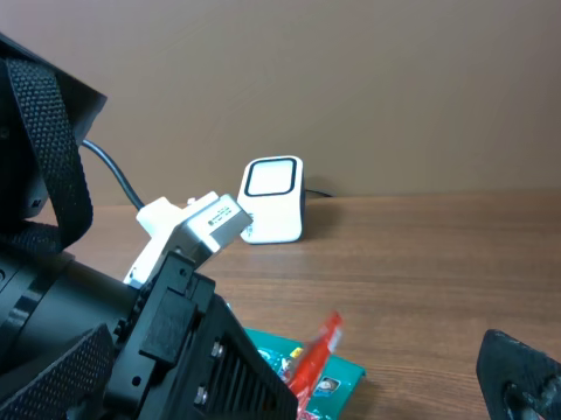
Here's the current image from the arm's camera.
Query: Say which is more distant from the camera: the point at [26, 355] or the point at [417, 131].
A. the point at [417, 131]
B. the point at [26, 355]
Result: A
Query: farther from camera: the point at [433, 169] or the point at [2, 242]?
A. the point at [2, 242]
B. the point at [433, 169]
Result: B
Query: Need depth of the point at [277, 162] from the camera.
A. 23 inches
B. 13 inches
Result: A
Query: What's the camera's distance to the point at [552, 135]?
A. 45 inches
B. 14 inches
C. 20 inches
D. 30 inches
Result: C
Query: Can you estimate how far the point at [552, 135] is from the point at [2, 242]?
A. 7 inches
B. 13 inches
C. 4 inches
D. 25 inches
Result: D
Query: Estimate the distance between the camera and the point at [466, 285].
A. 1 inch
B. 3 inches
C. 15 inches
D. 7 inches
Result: C
